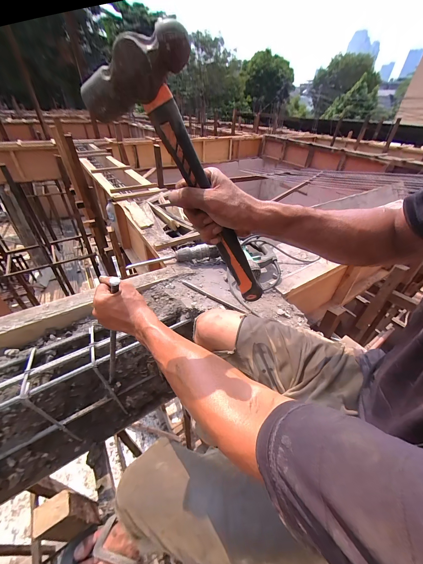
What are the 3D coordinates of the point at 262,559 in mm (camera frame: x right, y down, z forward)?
(58, 314, 247)

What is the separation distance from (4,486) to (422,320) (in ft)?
3.224

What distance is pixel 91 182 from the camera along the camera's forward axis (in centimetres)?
178.2

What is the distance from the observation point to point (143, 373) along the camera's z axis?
70.3cm

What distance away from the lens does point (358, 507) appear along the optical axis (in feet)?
0.390

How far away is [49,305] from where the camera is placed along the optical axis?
0.645 m

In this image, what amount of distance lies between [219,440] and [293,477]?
80 millimetres

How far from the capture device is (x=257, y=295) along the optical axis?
40.3cm

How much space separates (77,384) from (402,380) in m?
0.779

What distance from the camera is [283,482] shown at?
158 millimetres

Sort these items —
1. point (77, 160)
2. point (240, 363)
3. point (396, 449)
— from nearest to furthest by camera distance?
point (396, 449), point (240, 363), point (77, 160)

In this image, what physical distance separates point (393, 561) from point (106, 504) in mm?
809

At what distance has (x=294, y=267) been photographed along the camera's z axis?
0.870 metres

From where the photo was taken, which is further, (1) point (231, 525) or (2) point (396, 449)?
(1) point (231, 525)

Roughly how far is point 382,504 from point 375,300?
1.639m

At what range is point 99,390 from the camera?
0.684m

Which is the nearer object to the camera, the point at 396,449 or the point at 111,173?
the point at 396,449

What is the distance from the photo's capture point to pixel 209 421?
222 mm

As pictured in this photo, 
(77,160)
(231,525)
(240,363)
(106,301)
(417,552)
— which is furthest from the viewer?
(77,160)

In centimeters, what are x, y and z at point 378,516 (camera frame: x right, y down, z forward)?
(8.5, 12.0, 11.2)

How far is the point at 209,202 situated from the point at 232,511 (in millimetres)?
393

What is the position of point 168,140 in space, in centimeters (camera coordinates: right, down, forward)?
(-4.7, -15.6, 24.0)

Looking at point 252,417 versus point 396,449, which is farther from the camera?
point 252,417
